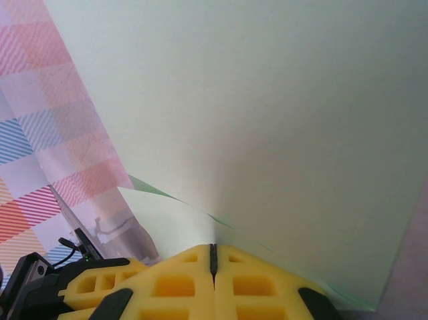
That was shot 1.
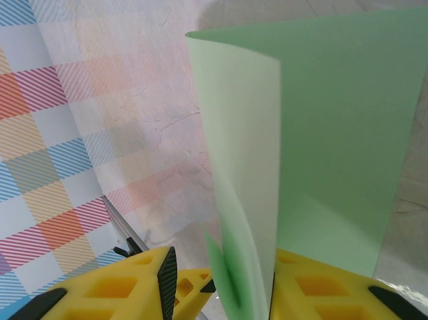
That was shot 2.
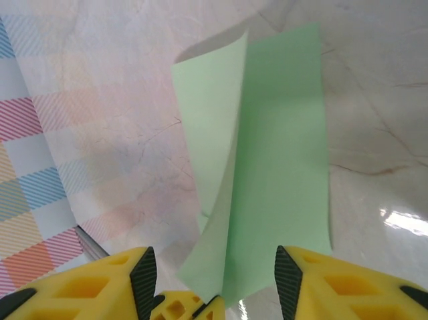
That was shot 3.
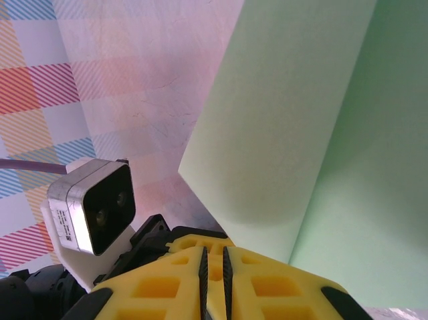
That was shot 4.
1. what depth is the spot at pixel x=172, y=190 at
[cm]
26.0 centimeters
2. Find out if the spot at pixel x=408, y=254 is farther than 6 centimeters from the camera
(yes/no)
Yes
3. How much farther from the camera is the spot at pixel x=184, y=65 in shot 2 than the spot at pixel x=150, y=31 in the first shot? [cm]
7.7 centimeters
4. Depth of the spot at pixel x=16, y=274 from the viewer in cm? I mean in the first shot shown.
16.3 centimeters
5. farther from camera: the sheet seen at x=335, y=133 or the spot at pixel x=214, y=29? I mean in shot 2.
The spot at pixel x=214, y=29
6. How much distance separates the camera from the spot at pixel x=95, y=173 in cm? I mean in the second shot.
62.5 centimeters
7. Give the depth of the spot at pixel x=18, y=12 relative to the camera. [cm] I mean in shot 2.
52.7 centimeters
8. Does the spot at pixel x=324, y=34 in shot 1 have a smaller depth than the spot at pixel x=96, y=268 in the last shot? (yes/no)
Yes
